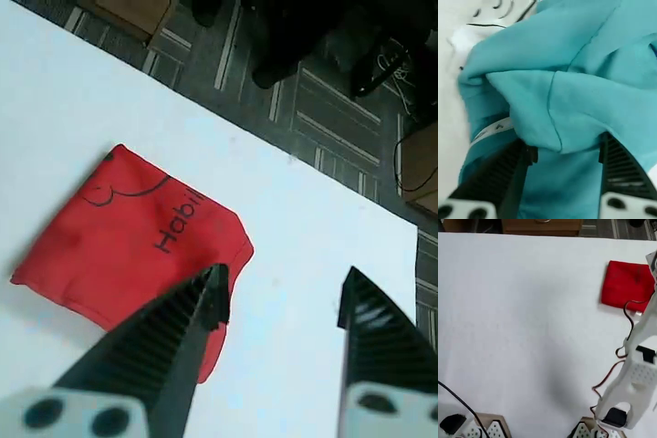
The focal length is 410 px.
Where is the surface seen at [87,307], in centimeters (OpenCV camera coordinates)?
(-9.3, 6.3, 30.0)

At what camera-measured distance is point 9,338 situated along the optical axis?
0.29m

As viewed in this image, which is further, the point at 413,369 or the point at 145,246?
the point at 145,246

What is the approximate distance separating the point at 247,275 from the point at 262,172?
116 millimetres

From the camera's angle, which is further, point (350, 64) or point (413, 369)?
point (350, 64)

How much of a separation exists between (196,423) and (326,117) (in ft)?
4.78

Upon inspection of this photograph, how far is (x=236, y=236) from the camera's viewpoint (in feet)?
1.22

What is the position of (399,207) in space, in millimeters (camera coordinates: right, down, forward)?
(746, -47, 1645)

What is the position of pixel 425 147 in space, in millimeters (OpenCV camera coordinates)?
(881, -306, 1698)

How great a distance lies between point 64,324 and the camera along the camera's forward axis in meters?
0.31

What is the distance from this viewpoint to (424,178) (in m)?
1.65

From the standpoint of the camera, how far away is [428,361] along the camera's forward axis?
88 millimetres

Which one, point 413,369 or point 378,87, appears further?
point 378,87

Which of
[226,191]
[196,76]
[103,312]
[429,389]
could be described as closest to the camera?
[429,389]

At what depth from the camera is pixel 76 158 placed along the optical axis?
352 millimetres

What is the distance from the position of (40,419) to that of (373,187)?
1.67 metres

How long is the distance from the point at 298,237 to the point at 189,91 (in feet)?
3.31

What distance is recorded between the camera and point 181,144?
405mm

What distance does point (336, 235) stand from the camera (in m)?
0.47

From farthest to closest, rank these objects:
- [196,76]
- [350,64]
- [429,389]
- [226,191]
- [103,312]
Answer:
1. [350,64]
2. [196,76]
3. [226,191]
4. [103,312]
5. [429,389]

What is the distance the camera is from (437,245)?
1.71m

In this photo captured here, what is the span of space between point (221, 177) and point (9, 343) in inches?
8.99

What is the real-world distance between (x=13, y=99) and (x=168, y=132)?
0.424 ft
